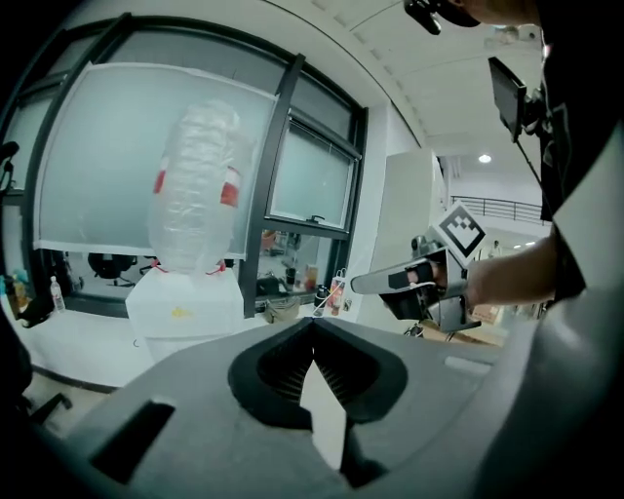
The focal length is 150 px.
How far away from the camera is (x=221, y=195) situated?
1.075 feet

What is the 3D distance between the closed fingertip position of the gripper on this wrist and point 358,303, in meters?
1.378

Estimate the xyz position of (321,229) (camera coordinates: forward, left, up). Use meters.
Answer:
(1.243, -0.077, 0.140)

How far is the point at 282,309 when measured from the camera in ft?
3.042

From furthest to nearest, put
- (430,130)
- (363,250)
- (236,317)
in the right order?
(430,130), (363,250), (236,317)

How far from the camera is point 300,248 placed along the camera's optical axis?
143.7 centimetres

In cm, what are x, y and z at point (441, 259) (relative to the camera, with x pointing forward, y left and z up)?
(14.6, -15.9, -1.7)

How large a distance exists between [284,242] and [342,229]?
57.3 centimetres

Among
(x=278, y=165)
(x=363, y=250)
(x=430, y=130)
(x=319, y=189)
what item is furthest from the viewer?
(x=430, y=130)

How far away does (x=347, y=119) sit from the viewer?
133.7cm

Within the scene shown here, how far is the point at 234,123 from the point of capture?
276mm

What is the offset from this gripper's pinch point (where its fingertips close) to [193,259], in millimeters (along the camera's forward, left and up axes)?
(201, 308, 18)

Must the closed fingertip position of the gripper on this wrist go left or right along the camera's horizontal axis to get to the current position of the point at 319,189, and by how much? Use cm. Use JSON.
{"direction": "right", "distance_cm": 5.3}

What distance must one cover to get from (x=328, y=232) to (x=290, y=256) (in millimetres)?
430

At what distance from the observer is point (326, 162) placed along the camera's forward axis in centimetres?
120.9

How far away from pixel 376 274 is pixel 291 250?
1233mm

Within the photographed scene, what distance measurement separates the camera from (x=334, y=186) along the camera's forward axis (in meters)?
1.318

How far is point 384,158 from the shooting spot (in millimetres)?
1187

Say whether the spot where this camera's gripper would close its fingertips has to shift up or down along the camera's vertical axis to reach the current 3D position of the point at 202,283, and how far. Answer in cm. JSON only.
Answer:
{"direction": "down", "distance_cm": 5.0}

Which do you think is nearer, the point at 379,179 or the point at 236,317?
the point at 236,317

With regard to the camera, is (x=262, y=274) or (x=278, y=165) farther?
(x=262, y=274)

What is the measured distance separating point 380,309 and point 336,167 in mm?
1363

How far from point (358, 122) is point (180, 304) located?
2.136 metres

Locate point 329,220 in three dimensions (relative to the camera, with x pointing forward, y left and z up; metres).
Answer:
(1.343, -0.156, 0.234)

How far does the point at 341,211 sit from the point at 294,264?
706mm

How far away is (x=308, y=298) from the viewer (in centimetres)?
135.4

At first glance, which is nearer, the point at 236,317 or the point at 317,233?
the point at 236,317
